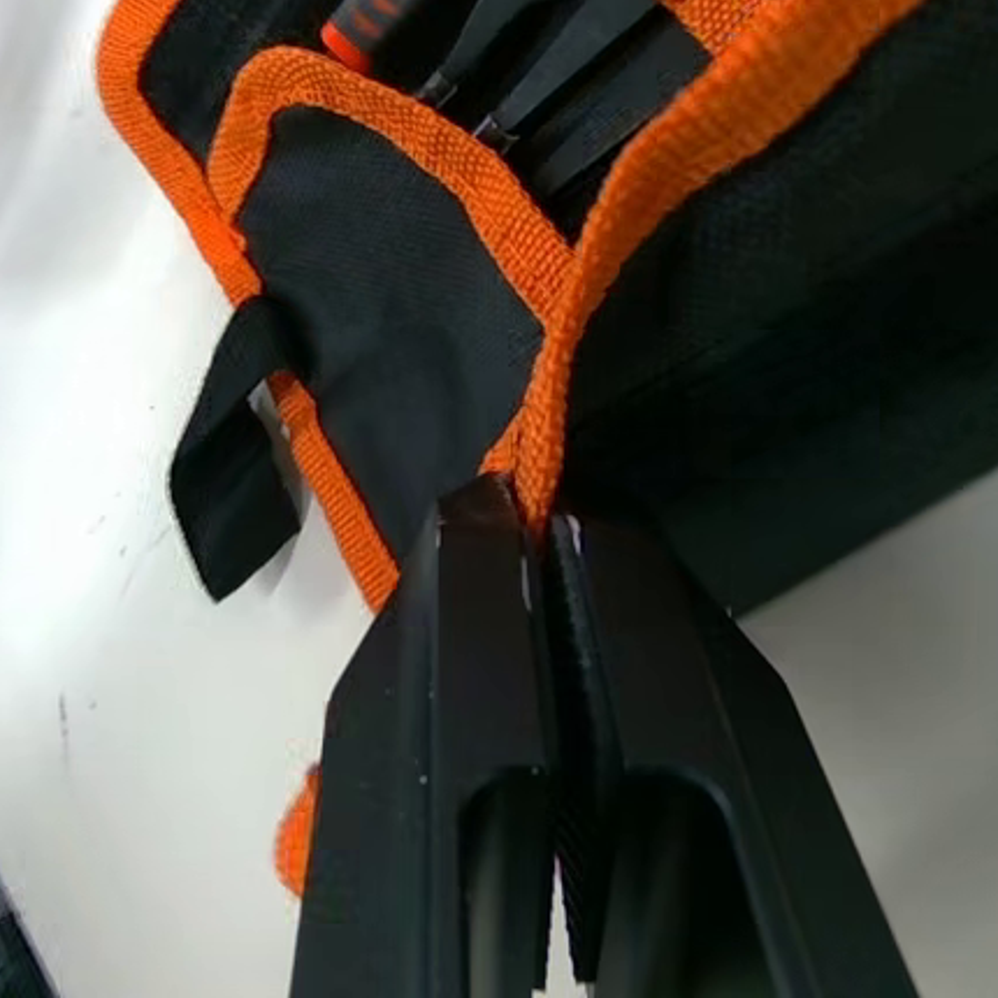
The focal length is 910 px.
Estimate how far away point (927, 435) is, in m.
0.10
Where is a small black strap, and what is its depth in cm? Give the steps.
Pixel: (230, 500)
Edges: (234, 314), (234, 588)
Size in the image = 588 - 314 = 274 px
Real size ≈ 5.2 cm
Depth = focal length * real size / size in the image = 910 * 5.2 / 274 = 17.3 cm
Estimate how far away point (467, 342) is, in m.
0.13
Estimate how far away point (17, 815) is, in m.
0.23
